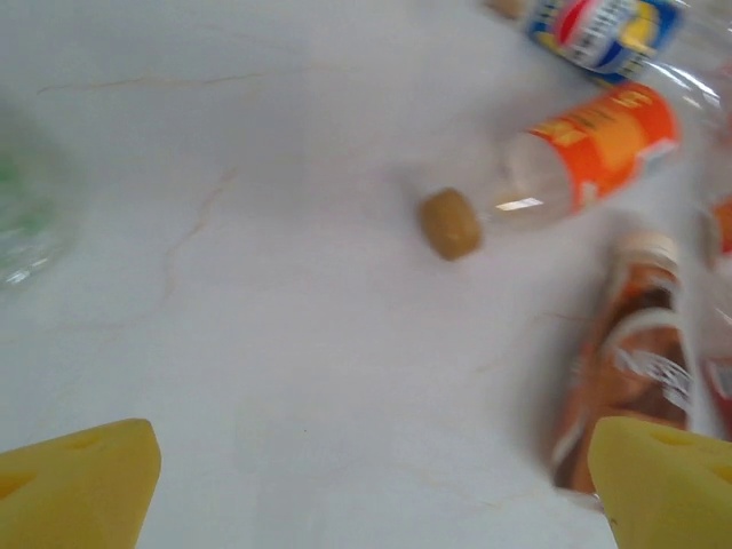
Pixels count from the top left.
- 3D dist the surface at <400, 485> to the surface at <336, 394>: 6.0 cm
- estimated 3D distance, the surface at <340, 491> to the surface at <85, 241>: 19.9 cm
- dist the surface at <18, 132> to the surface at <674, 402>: 38.6 cm
